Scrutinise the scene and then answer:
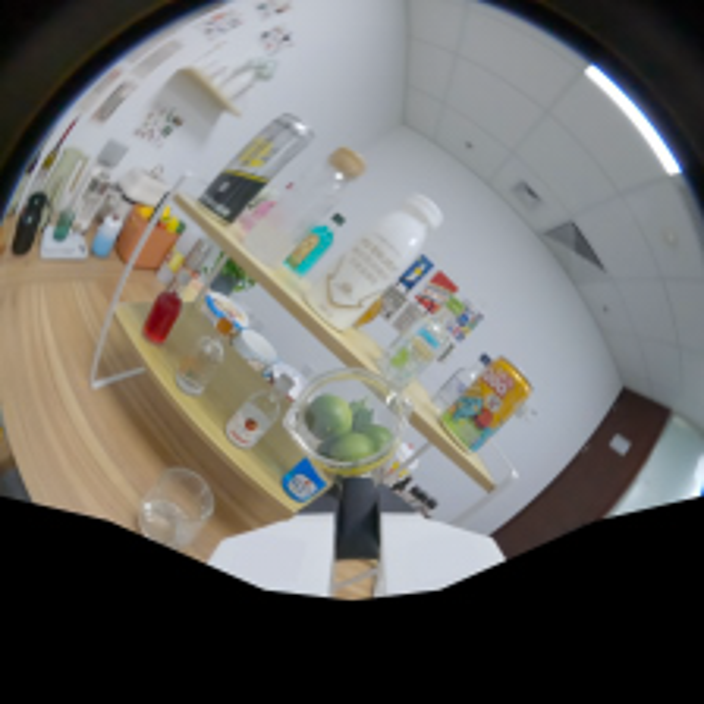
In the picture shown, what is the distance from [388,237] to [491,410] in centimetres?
18.3

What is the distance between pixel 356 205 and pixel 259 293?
1.049 m

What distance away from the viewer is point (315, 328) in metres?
0.223

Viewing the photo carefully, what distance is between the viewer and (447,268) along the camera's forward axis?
1932 mm

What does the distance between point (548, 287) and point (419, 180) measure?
4.614 ft

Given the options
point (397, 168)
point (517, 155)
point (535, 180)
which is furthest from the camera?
point (397, 168)

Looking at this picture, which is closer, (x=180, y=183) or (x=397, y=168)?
(x=180, y=183)

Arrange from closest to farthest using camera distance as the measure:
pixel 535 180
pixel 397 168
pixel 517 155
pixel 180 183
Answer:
pixel 180 183 < pixel 517 155 < pixel 535 180 < pixel 397 168

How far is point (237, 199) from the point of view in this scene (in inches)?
9.30

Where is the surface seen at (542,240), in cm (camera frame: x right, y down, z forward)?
(163.9, -98.2, 178.9)

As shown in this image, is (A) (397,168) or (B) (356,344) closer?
(B) (356,344)

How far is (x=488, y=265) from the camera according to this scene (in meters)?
1.893

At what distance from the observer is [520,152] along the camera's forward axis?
1126mm

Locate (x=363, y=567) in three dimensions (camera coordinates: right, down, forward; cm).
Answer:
(2.1, 42.3, 42.1)

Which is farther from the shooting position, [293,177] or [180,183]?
[293,177]

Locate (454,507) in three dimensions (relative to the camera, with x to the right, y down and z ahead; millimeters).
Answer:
(982, 1482, 2217)

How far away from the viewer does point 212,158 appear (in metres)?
0.872

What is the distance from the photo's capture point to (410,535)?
0.246 ft

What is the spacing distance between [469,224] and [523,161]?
29.53 inches

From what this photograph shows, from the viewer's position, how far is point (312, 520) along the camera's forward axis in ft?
0.290

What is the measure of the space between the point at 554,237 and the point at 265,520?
8.109 feet

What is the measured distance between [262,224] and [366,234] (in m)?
0.099

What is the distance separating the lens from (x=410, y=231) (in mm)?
222
